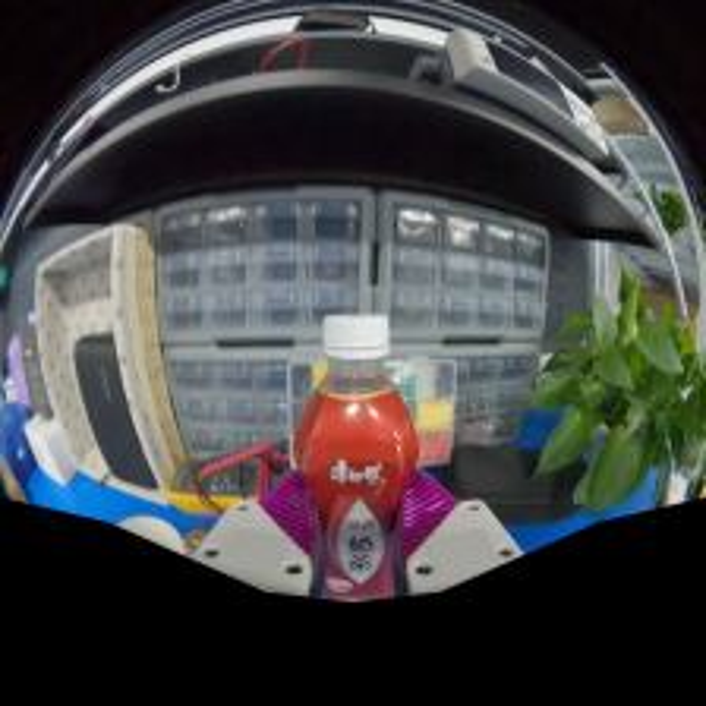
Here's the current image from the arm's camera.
Question: What's the camera depth reading for the point at 263,401?
Answer: 34.4 cm

Question: Find the depth of the point at 562,332.
Answer: 32.9 cm

Question: Camera distance of the point at 442,294?
Answer: 33.4 cm

Question: How far away from the viewer does the point at 345,165 sit?
Answer: 35.5 cm

Question: Is the point at 427,244 in excess of 16 cm from the lens? Return a boolean.
Answer: true

